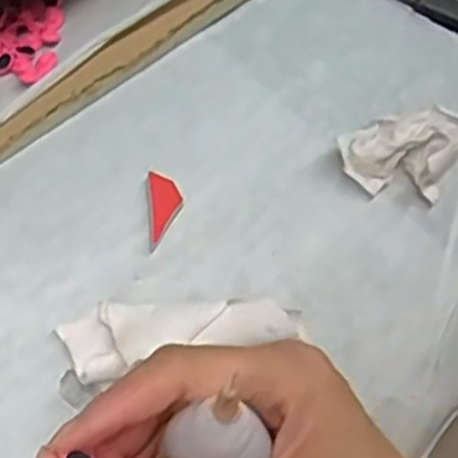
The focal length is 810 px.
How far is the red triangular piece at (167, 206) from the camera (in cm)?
36.8
